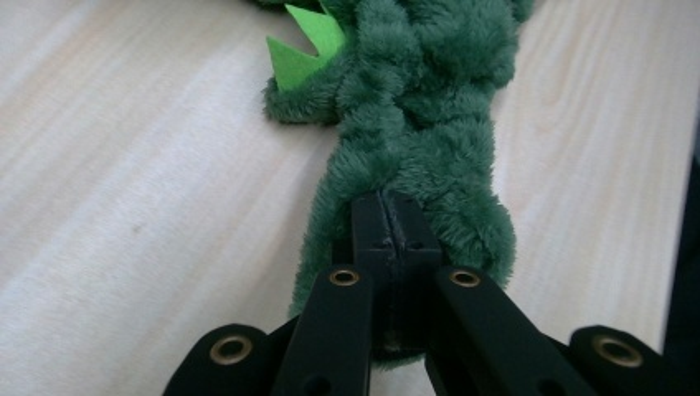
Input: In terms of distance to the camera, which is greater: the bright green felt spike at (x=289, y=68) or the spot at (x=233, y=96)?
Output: The spot at (x=233, y=96).
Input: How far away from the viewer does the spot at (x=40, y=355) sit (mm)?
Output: 88 mm.
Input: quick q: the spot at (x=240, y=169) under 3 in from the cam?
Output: No.
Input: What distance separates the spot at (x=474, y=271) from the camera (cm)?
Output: 7.1 cm.
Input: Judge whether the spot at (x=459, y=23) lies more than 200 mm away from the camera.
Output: No.
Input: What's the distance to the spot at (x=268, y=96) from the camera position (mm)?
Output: 118 mm.
